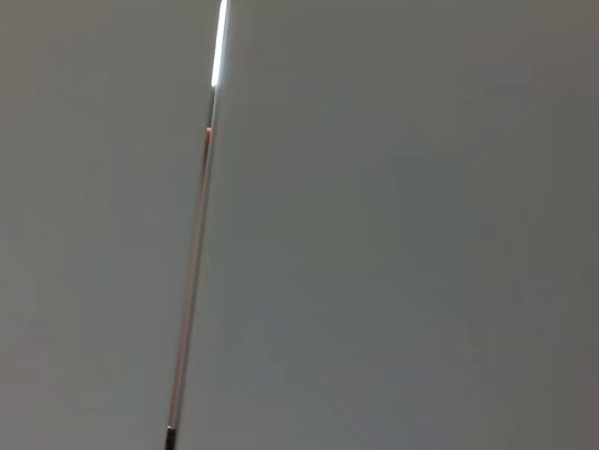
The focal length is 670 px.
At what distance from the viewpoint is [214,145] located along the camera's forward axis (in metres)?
0.437

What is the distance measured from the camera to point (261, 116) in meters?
0.441

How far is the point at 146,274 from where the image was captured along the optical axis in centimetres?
42.2

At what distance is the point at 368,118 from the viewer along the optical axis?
0.447 metres

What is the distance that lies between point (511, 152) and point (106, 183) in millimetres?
270

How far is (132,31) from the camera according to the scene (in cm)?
44.3

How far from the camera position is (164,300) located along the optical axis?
16.55 inches

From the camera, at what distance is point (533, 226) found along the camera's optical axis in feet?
1.491

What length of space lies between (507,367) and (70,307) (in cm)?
28.2

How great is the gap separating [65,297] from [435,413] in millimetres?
242

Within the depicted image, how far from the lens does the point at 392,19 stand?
0.458 meters

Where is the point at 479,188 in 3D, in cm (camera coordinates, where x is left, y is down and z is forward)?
(-12.2, -2.5, 45.0)

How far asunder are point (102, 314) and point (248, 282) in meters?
0.090

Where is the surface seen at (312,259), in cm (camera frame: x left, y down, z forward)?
(-0.9, 2.3, 43.1)

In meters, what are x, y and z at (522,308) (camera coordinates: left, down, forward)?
(-0.150, 0.056, 0.446)

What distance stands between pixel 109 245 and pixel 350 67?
0.195 meters

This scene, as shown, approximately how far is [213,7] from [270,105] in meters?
0.076

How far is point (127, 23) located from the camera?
44.4 centimetres
